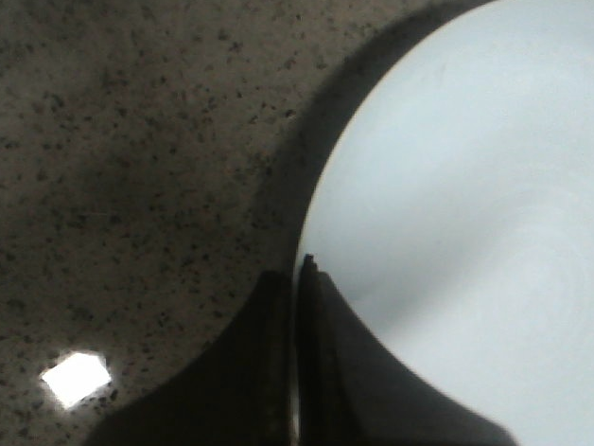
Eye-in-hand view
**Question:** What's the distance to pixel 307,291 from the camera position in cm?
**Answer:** 11.3

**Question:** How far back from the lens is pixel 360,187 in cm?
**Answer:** 14.2

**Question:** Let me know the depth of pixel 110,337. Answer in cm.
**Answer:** 12.8

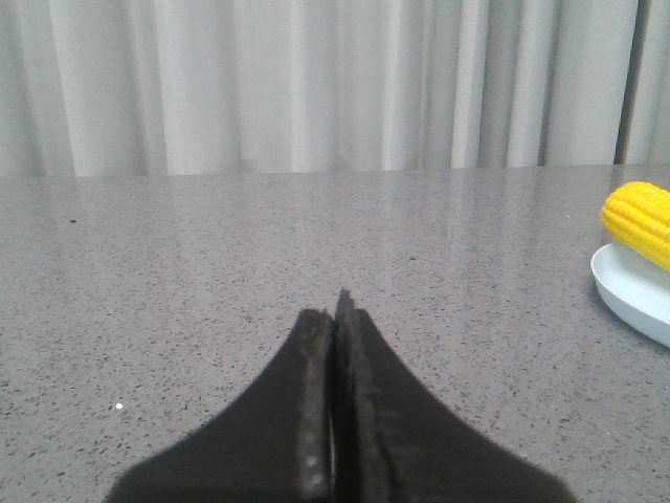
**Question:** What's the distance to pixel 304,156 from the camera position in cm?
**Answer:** 74.1

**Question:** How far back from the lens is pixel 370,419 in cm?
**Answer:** 7.4

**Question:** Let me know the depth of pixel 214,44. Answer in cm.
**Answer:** 69.4

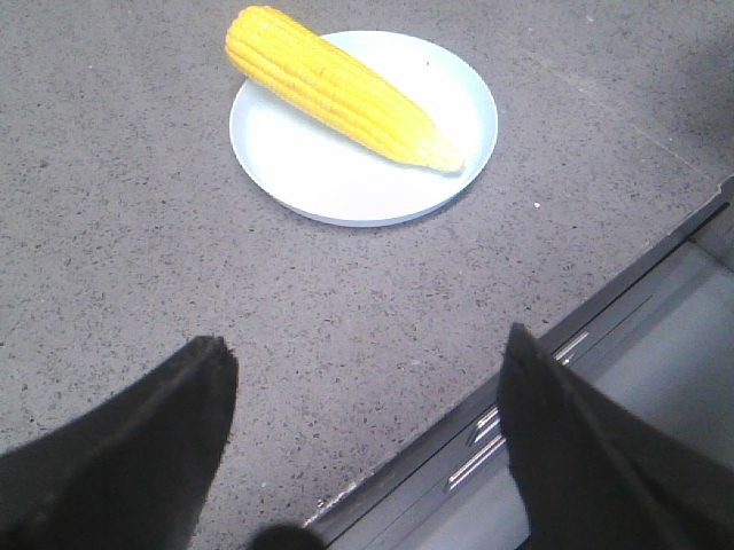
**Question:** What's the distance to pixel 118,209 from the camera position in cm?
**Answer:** 36.9

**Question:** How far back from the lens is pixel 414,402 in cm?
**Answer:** 29.5

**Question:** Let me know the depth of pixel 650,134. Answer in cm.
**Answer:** 40.1

